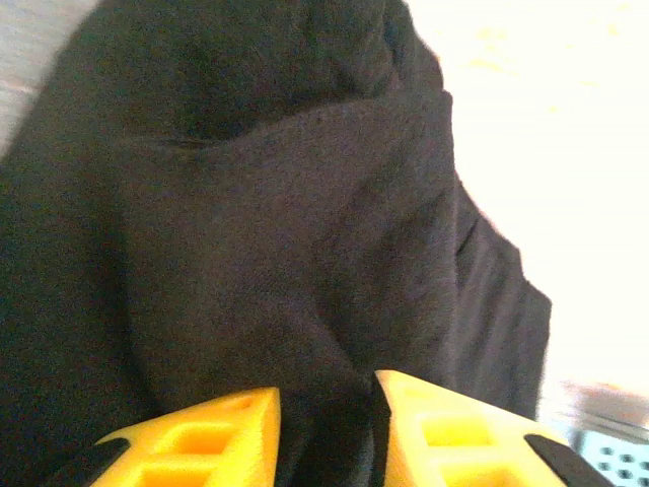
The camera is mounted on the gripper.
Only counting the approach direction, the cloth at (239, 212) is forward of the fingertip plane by 0.3 inches.
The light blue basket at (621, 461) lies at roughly 15.1 inches from the camera.
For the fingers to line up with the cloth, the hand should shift 0.7 inches left.
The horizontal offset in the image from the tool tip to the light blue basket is 11.3 inches right.
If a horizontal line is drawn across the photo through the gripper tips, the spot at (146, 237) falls above it.
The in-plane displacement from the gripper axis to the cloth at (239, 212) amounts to 0.7 inches left and 1.6 inches up.
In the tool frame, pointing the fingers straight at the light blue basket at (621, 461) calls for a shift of 11.3 inches right and 11.2 inches down.
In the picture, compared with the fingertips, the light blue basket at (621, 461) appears lower.
